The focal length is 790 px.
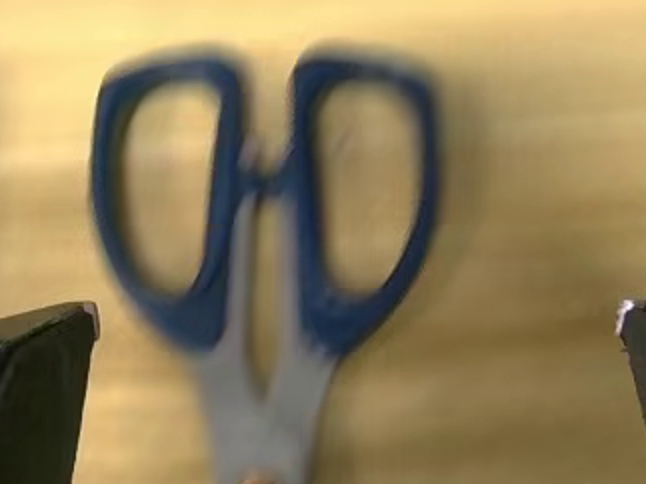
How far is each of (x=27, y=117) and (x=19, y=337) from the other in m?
0.136

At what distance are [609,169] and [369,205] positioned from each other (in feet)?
0.196

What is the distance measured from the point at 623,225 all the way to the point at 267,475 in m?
0.102

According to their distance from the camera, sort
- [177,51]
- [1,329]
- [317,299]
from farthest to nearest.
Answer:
[177,51] > [317,299] > [1,329]

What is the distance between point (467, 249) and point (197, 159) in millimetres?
69

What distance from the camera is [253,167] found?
7.41 inches

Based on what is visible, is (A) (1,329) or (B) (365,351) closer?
(A) (1,329)

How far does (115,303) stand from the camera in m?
0.183

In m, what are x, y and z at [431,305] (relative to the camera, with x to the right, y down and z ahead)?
(0.025, 0.015, 0.182)

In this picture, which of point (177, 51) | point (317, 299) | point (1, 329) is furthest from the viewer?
point (177, 51)

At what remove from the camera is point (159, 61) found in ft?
0.655

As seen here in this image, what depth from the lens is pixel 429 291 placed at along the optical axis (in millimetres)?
184

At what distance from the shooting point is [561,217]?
0.624 ft

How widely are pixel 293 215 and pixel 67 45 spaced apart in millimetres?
82

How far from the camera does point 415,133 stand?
19.5cm

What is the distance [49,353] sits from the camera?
8.5 cm

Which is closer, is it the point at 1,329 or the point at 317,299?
the point at 1,329

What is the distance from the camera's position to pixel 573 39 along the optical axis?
20.8cm

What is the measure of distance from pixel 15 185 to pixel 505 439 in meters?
0.131

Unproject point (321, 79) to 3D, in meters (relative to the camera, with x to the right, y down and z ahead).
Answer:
(-0.001, -0.040, 0.194)

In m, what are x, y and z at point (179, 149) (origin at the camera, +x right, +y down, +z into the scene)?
(-0.036, -0.023, 0.196)

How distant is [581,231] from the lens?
0.189 metres

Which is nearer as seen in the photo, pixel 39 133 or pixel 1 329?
pixel 1 329
